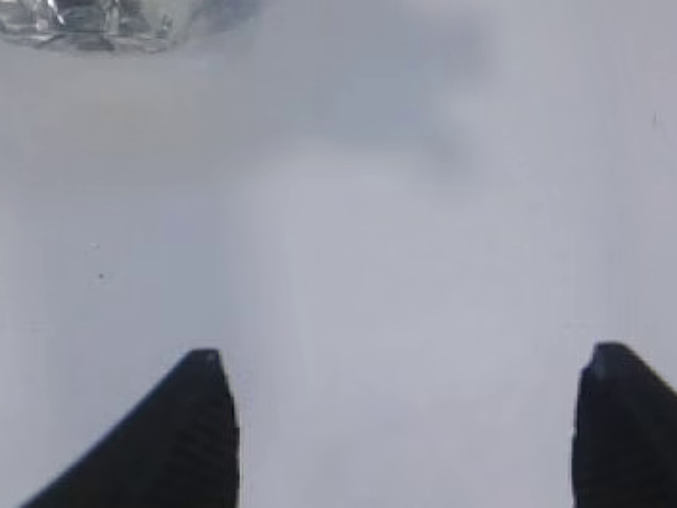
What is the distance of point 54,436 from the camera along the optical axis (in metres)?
0.327

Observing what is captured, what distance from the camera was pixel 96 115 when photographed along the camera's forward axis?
0.317m

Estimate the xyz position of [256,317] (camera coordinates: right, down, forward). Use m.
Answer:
(-0.027, 0.021, 0.322)

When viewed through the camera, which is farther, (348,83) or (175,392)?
(348,83)

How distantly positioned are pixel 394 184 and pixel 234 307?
6.7cm

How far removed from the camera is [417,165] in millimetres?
315

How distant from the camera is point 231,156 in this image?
0.317m

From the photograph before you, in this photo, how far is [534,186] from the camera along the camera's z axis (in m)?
0.315

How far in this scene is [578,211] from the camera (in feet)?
1.033

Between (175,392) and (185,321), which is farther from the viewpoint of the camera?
(185,321)

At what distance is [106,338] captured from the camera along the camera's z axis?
32.4cm

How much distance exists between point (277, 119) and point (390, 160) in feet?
0.132

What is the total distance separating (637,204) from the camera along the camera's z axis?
31.4 centimetres

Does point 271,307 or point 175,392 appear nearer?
point 175,392

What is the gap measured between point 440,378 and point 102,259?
0.120 meters

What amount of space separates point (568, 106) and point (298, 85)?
3.61 inches

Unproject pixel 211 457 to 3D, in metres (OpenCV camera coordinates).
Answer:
(-0.014, 0.022, 0.107)

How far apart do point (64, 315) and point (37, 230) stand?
1.15 inches

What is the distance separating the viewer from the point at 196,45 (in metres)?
0.314

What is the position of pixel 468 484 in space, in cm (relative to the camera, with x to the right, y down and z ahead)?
(4.5, 7.8, 32.5)

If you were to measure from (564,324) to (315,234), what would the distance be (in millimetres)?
90
